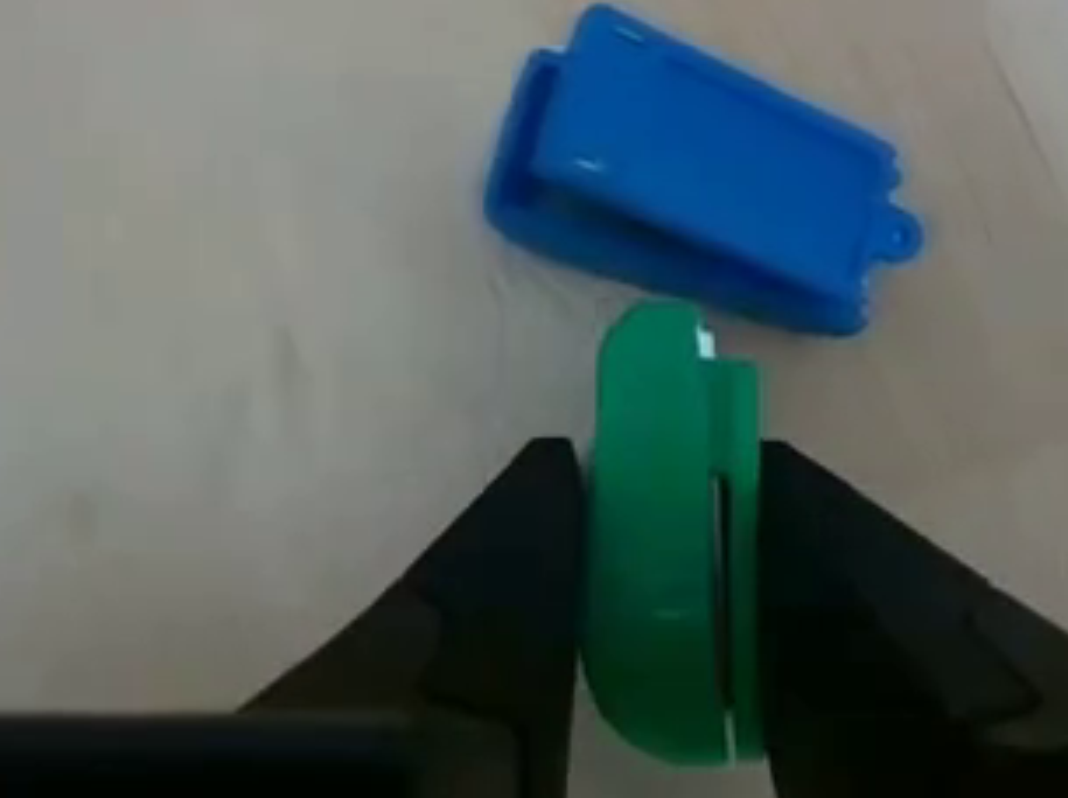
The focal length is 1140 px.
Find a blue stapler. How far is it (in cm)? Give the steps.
Location: (691, 183)
Endpoints: (512, 99), (865, 269)
Span in the image = √((865 − 512)² + (269 − 99)²) = 392 px
Actual span ≈ 3.5 cm
Depth = focal length × actual span / span in the image = 1140 × 3.5 / 392 = 10.2 cm
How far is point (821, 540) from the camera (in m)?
0.082
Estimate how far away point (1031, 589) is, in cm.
11.1
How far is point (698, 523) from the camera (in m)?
0.093
